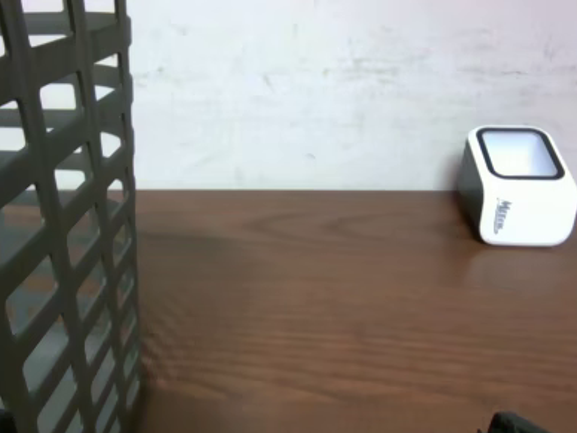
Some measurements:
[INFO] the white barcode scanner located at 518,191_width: 11cm.
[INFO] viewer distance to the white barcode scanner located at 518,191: 45cm.
